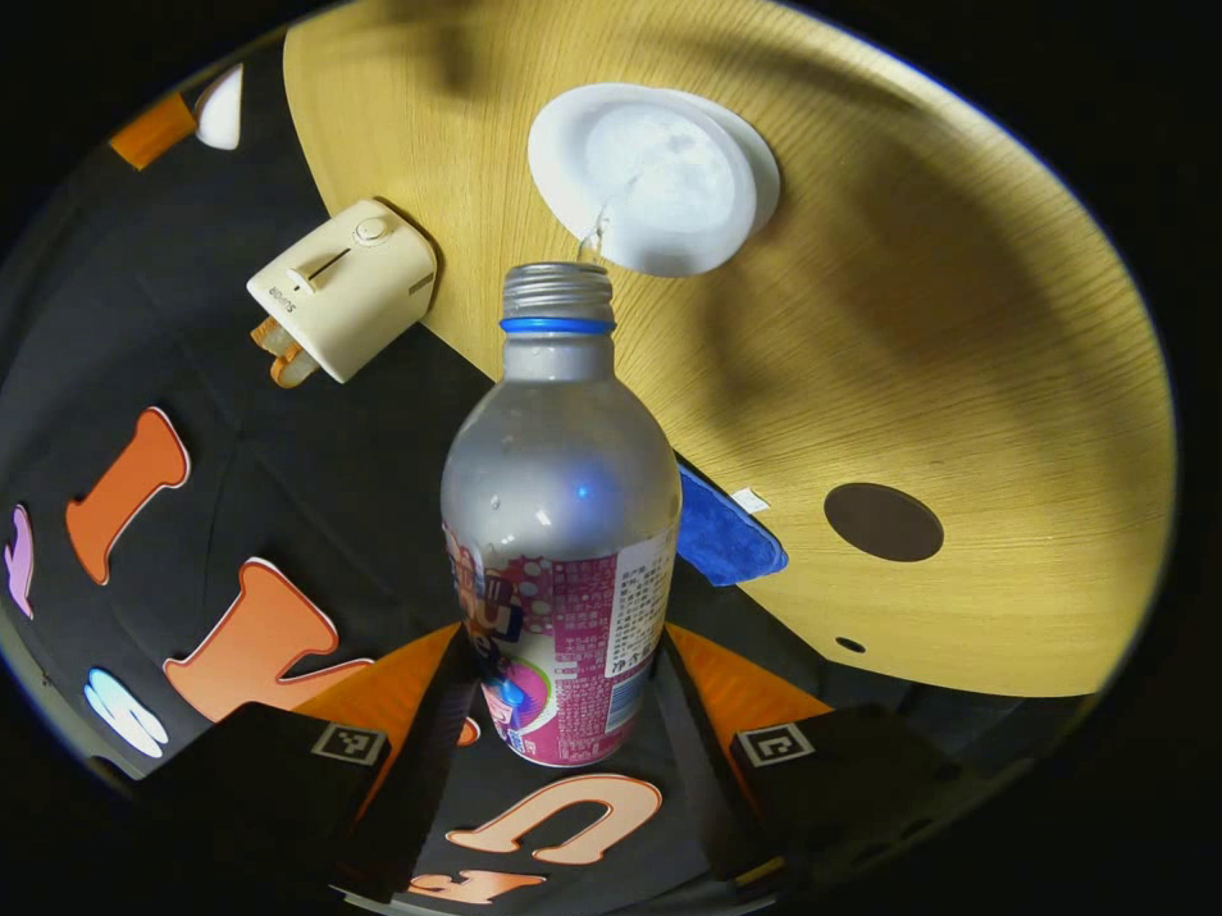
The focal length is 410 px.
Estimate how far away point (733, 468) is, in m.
0.291
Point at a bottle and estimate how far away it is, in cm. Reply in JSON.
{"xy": [559, 472], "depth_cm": 8.2}
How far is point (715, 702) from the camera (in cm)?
8.4
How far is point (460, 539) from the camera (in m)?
0.092
